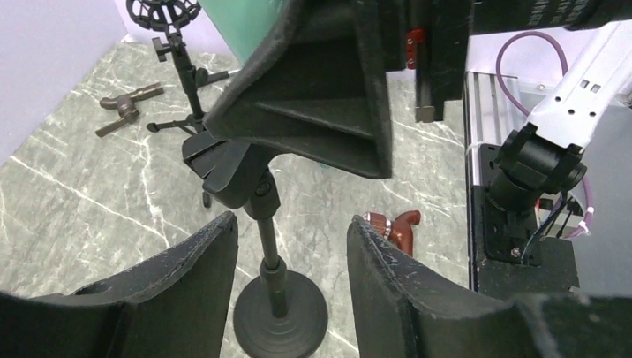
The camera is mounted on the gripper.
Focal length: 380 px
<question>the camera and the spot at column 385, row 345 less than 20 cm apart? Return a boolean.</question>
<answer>true</answer>
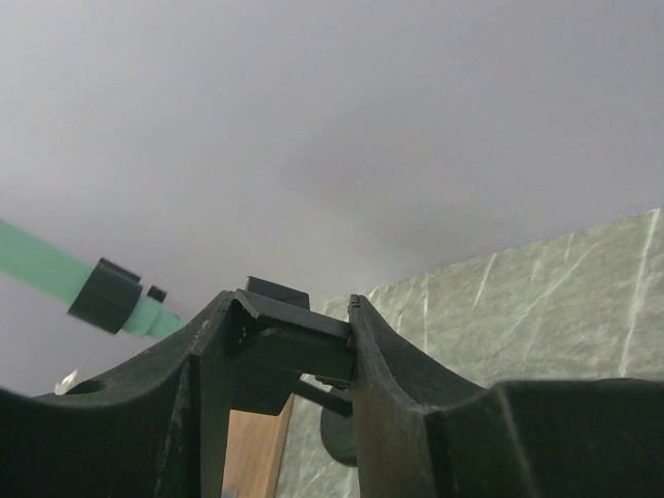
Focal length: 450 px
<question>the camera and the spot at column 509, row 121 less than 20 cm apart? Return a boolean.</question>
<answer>false</answer>
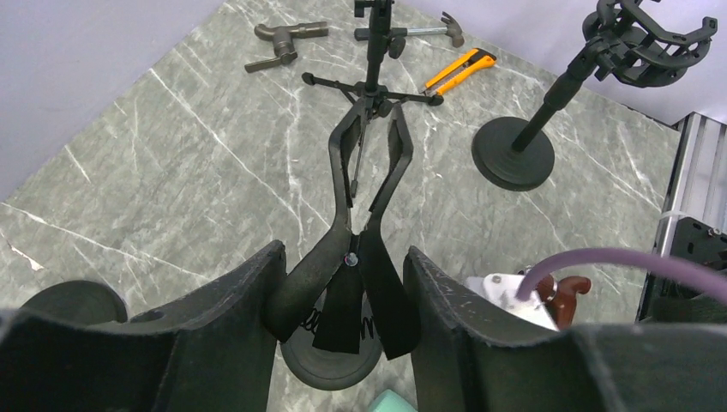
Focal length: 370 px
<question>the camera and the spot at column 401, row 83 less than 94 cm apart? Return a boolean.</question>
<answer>true</answer>
